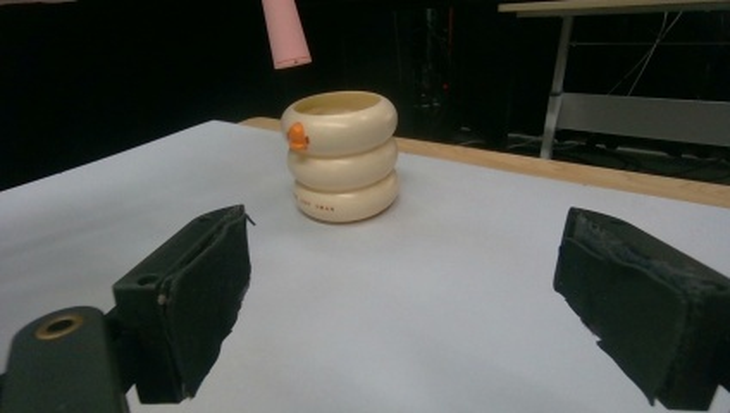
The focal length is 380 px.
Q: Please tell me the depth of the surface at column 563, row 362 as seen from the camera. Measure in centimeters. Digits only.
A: 20.1
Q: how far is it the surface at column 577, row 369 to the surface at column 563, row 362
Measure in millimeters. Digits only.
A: 7
